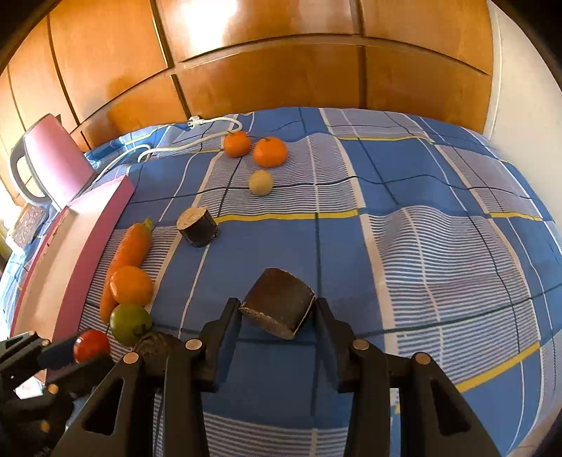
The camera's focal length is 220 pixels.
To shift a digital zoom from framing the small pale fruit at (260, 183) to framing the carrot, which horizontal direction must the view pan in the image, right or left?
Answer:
left
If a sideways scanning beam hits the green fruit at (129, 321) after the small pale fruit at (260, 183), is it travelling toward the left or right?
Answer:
left
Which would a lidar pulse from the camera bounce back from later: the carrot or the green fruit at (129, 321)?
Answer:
the carrot
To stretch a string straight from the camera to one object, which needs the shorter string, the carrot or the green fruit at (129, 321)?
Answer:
the green fruit
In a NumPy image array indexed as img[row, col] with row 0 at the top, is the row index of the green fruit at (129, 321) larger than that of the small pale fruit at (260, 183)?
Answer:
yes
